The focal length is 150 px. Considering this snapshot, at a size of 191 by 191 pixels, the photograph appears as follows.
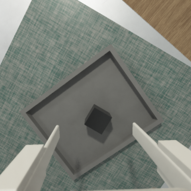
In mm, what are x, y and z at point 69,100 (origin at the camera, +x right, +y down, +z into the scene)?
(-49, 9, 268)

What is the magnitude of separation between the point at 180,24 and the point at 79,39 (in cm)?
117.7

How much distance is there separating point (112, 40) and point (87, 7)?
7.1 centimetres

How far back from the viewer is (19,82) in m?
0.264

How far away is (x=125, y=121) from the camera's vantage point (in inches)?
10.87

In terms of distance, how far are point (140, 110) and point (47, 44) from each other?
208mm

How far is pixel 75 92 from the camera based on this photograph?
10.50 inches

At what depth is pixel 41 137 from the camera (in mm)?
261

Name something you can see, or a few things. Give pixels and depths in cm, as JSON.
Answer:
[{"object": "tray", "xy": [76, 103], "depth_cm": 26.9}, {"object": "block", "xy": [98, 119], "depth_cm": 24.0}]

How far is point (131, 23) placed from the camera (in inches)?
10.23

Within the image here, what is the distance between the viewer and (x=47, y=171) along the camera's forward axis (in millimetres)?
286

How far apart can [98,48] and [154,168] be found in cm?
25.2

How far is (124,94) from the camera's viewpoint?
0.270 metres

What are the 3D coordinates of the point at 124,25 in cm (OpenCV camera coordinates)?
(5.0, -12.2, 26.0)

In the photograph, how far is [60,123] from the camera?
0.894ft
